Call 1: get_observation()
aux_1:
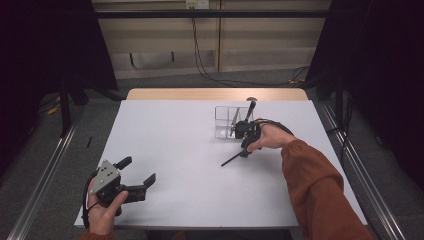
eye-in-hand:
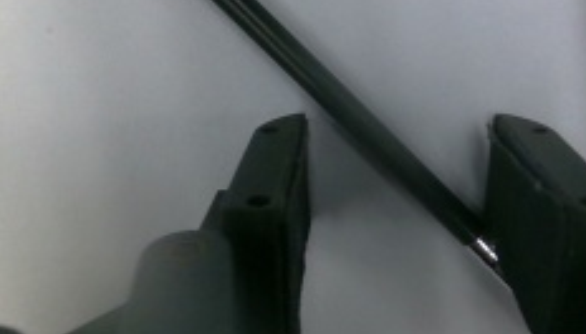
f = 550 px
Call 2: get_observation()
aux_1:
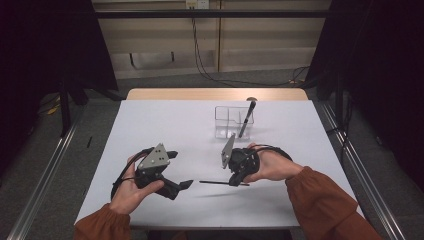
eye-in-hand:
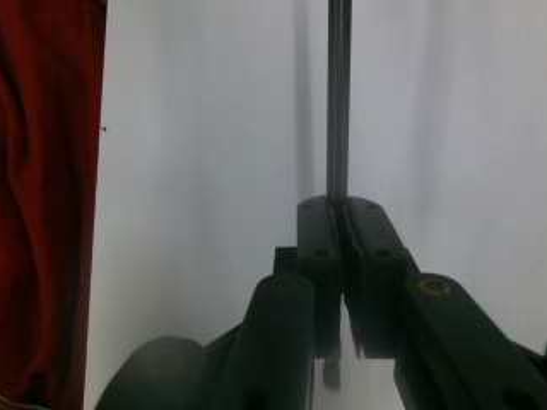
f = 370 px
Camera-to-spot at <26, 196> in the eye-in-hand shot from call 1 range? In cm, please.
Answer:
11.9
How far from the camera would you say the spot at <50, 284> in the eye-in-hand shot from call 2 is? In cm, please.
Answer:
22.2
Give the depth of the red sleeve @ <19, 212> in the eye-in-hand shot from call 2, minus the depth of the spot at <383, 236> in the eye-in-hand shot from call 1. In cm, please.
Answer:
10.1
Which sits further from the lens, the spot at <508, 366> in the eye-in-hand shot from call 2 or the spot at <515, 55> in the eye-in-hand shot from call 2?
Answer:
spot at <515, 55> in the eye-in-hand shot from call 2
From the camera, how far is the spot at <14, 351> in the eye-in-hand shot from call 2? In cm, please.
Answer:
23.4
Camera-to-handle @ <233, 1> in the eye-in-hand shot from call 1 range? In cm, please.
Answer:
10.2
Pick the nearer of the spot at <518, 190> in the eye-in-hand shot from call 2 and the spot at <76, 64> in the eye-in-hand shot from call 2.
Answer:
spot at <518, 190> in the eye-in-hand shot from call 2
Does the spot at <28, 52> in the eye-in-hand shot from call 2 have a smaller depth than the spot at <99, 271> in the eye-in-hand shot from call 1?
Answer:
No
